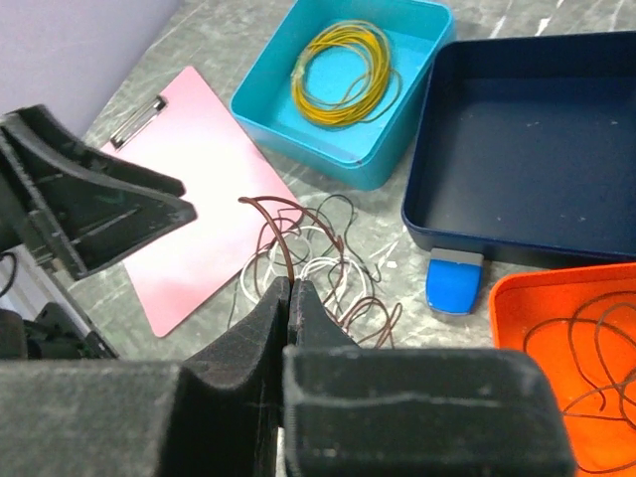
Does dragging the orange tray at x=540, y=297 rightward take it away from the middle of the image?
yes

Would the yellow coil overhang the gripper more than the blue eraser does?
yes

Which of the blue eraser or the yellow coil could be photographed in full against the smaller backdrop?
the blue eraser

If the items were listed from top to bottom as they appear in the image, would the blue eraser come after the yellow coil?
yes

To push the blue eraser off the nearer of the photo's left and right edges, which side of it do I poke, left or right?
left

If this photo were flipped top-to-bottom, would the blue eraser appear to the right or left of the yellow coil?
right

